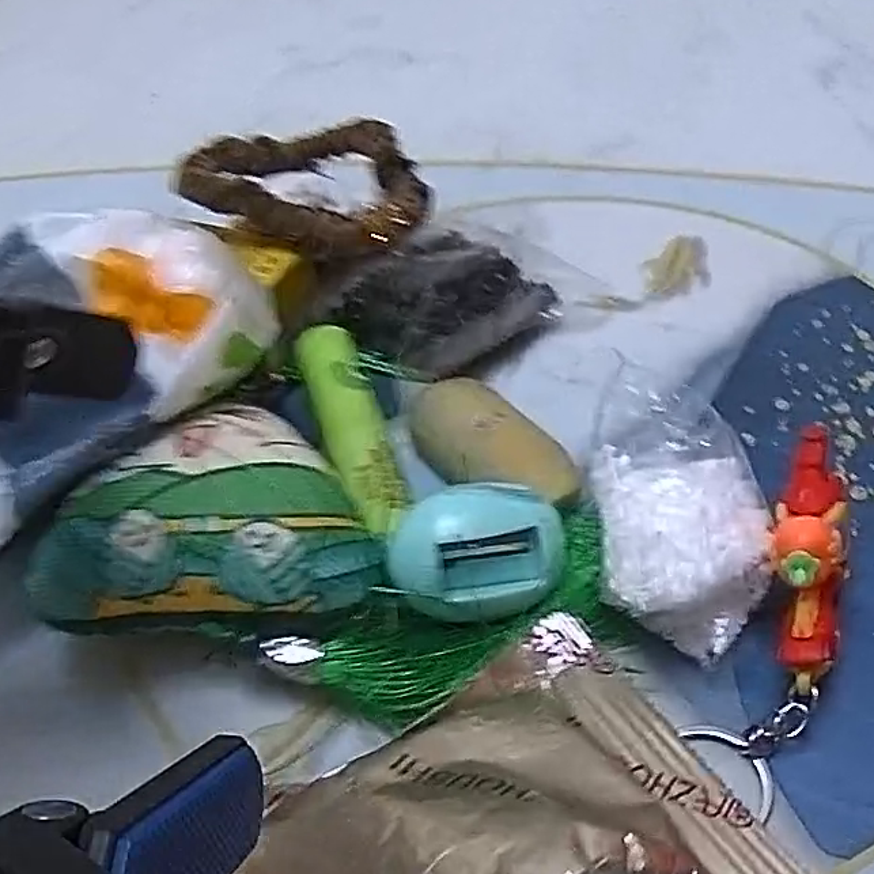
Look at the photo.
How far should the jaws open to grab the teal oval gadget located at (470, 549)?
a) 5.2 inches
b) 2.8 inches
c) 1.5 inches
d) 0.8 inches
c)
What's the camera's distance to the gold foil packet located at (530, 851)?
a) 6.2 inches
b) 3.5 inches
a)
Distance between the gold foil packet located at (530, 851) and the teal oval gadget located at (470, 549) please
a) 1.7 inches
b) 0.9 inches
c) 3.2 inches
d) 5.8 inches
c)
